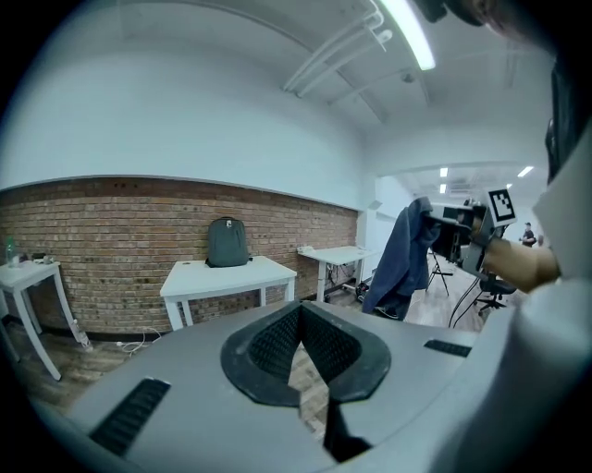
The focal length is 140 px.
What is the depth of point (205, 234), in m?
1.074
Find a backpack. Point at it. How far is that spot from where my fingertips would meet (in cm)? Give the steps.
Where the fingertips would meet: at (307, 298), depth ≈ 11.0 cm
Backpack: at (228, 243), depth ≈ 97.3 cm
Ahead = object depth − fingertip depth = 97.3 − 11.0 = 86.3 cm
Right of the fingertips ≈ -52.9 cm
Down from the fingertips ≈ 0.9 cm
Total distance = √(ahead² + right² + down²) = √(86.3² + (-52.9)² + 0.9²) = 101.2 cm
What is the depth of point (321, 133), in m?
1.620
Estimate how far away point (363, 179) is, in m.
2.343
